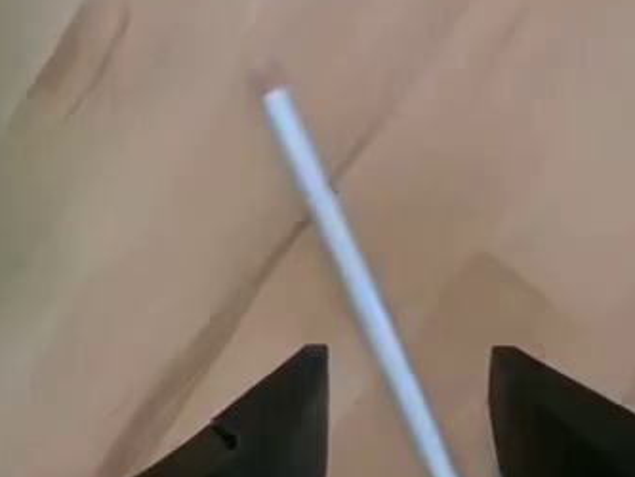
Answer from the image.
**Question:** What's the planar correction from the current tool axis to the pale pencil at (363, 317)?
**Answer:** Move the gripper 0.3 in to the left and 1.1 in down.

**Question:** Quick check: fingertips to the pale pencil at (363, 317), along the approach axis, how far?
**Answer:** Something like 3.1 in.

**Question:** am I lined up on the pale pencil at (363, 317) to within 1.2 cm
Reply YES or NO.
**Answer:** NO.

